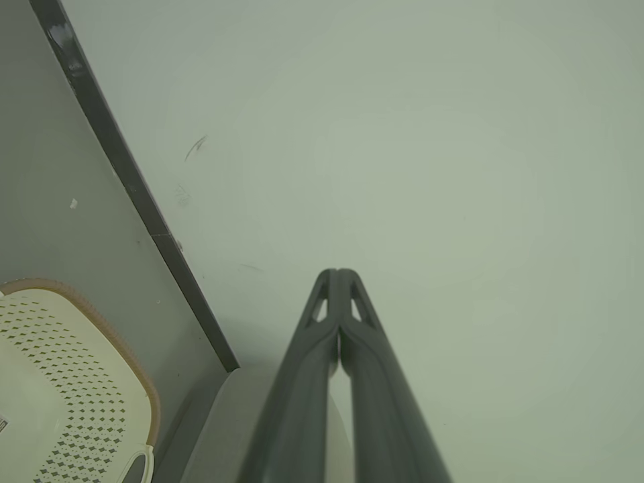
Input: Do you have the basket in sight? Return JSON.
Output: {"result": true}
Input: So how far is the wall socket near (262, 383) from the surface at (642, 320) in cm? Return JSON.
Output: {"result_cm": null}
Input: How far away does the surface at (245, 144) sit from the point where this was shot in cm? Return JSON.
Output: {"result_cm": 53.5}
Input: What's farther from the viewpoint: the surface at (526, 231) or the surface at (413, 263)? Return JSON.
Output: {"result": "surface at (413, 263)"}
